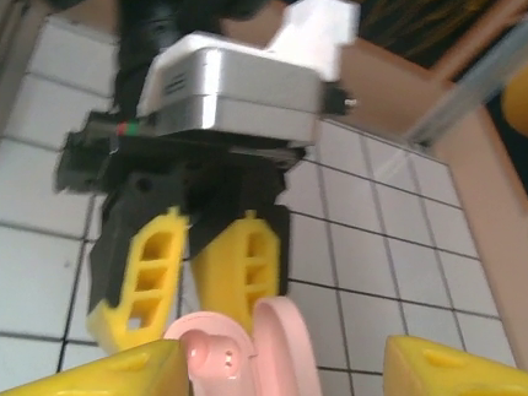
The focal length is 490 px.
Can you confirm the jaws are lined up with the case at (209, 378) to within 2 inches?
no
camera to the case at (209, 378) distance pls
In inches, please.
6.9 inches
